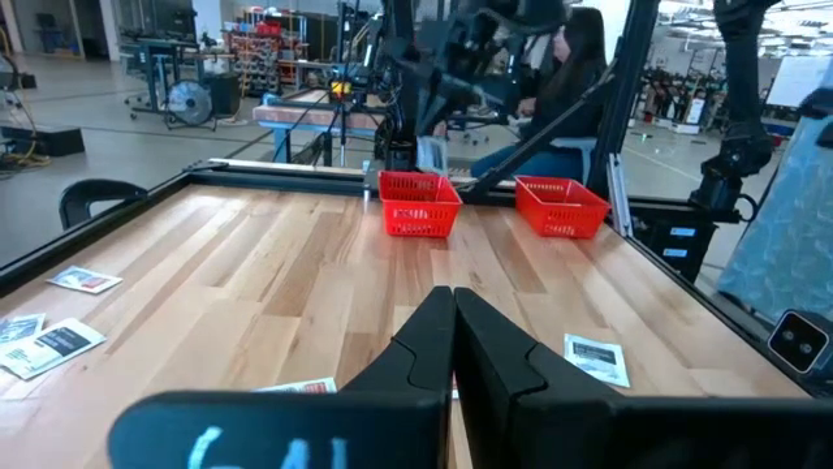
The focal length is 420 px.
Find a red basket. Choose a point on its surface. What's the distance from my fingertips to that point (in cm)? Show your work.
Where the fingertips would meet: pixel (458, 313), depth ≈ 11.0 cm
Red basket: pixel (414, 189), depth ≈ 70.9 cm
Ahead = object depth − fingertip depth = 70.9 − 11.0 = 59.9 cm
Right of the fingertips ≈ -1.8 cm
Down from the fingertips ≈ -10.3 cm
Total distance = √(ahead² + right² + down²) = √(59.9² + (-1.8)² + (-10.3)²) = 60.8 cm
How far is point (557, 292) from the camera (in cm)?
49.2
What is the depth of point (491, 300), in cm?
46.6
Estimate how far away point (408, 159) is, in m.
0.725
